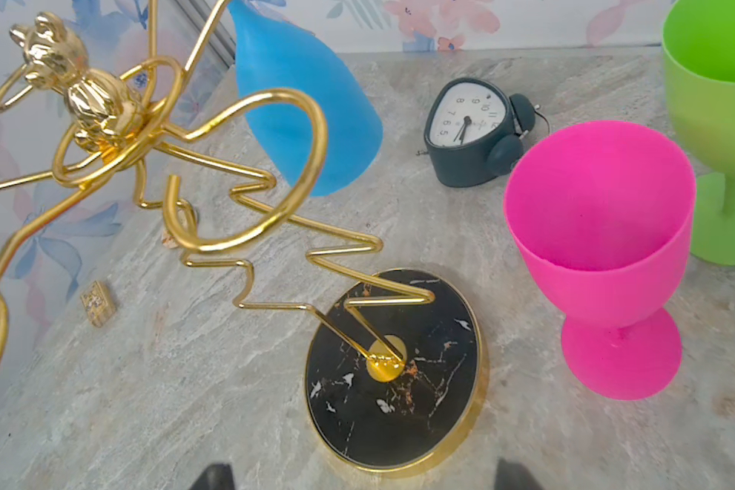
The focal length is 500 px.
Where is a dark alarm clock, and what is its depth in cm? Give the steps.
Position in the image: (477, 124)
Edge pixels: (456, 186), (494, 86)
Apparent size = sqrt((494 - 456)**2 + (186 - 86)**2) = 107 px
True size ~ 9.4 cm
Depth = focal length * true size / apparent size = 500 * 9.4 / 107 = 43.9 cm
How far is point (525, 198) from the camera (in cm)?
26.3
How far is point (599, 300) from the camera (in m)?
0.232
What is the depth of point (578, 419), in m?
0.335
